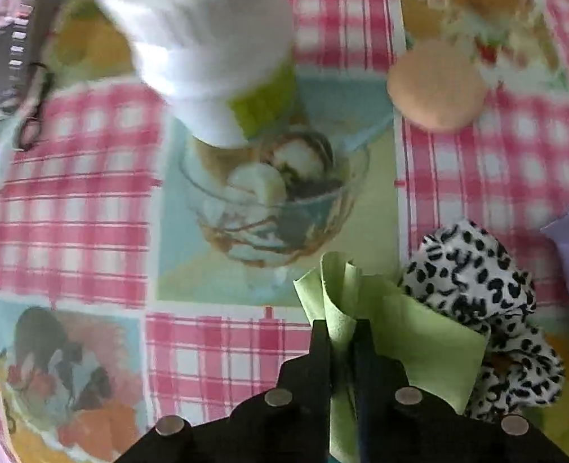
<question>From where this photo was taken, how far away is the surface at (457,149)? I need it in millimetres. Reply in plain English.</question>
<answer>Maybe 149 millimetres.</answer>
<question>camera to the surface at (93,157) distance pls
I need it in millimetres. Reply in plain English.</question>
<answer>166 millimetres, roughly.</answer>
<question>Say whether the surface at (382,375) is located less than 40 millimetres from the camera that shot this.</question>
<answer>No.</answer>
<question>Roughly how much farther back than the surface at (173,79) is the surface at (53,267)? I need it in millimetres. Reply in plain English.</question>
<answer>That's about 60 millimetres.</answer>
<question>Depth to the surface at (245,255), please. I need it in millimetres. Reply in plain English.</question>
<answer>I'd say 151 millimetres.</answer>
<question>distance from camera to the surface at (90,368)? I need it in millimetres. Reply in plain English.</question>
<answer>It's roughly 148 millimetres from the lens.</answer>
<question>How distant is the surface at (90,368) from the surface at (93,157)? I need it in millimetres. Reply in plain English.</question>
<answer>Roughly 109 millimetres.</answer>
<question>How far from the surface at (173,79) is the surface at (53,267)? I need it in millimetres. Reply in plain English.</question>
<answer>It's about 127 millimetres.</answer>
